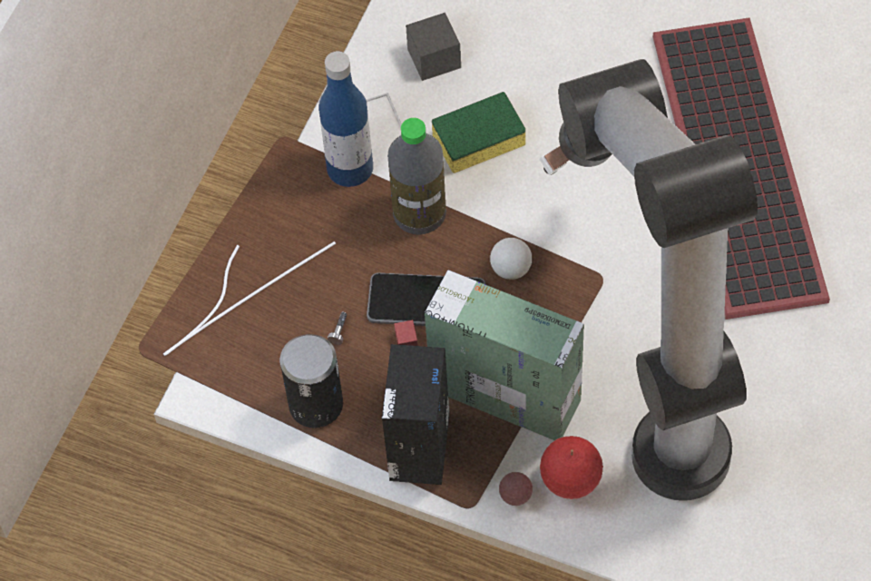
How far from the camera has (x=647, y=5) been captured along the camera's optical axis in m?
3.120

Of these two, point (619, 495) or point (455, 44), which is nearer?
point (619, 495)

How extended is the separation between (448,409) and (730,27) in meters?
0.669

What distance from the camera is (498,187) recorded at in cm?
298.5

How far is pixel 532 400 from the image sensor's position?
273.8 centimetres

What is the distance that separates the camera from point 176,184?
11.971 ft

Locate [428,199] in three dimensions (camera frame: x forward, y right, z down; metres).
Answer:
(2.885, -0.008, -0.112)

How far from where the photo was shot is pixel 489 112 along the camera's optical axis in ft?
9.843

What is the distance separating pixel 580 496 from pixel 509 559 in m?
0.692

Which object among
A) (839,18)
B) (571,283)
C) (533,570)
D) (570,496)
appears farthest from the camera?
(533,570)

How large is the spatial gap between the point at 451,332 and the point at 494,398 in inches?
5.16

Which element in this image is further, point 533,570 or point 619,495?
point 533,570

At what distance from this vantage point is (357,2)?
3.917 m

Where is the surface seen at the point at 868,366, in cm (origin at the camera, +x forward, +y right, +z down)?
(283.9, 52.4, 9.2)

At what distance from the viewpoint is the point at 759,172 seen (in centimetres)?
296.3

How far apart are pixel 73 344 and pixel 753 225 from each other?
1.079 metres

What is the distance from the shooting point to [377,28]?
122.70 inches
